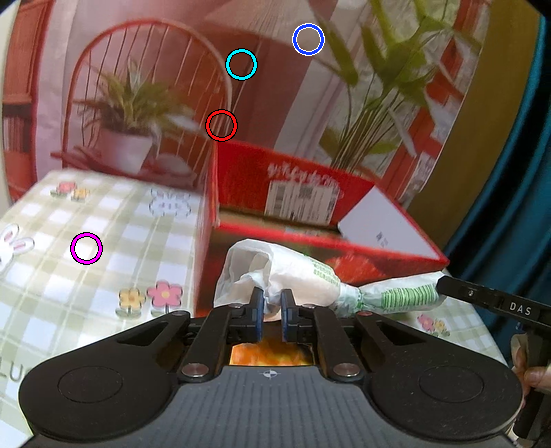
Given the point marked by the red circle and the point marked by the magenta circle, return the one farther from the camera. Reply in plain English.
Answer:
Farther: the point marked by the red circle
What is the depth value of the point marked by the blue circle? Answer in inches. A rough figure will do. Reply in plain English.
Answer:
It's roughly 15 inches from the lens.
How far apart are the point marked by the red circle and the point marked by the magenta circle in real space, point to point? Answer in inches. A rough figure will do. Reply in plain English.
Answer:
It comes to 13 inches.
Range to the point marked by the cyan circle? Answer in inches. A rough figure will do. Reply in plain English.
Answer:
Depth: 16 inches.
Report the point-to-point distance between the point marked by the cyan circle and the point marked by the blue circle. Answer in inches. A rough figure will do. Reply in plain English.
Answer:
Roughly 5 inches.
